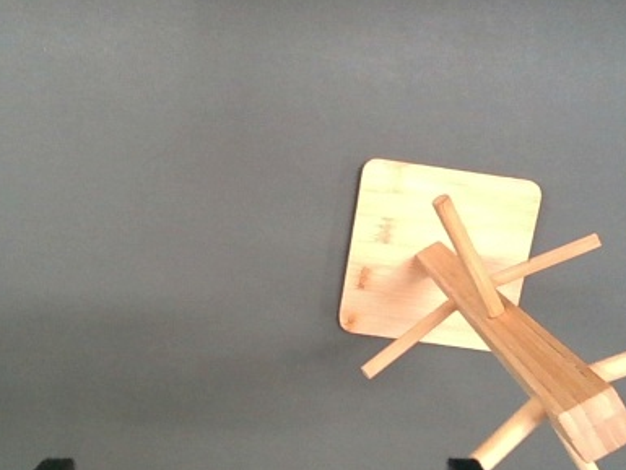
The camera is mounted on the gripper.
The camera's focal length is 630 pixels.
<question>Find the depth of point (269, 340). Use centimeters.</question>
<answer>59.2</answer>
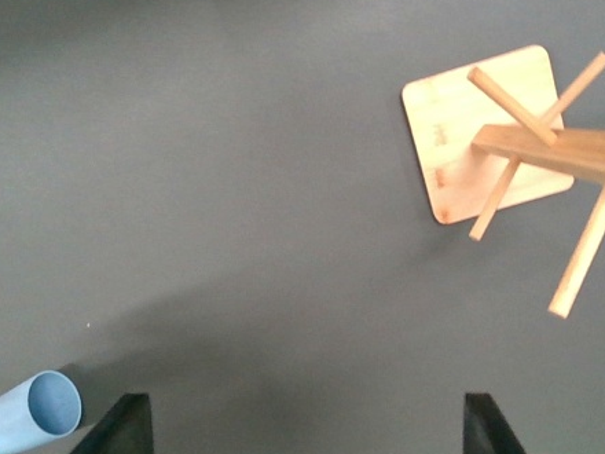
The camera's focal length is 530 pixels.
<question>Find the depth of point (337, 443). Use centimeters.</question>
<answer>66.5</answer>
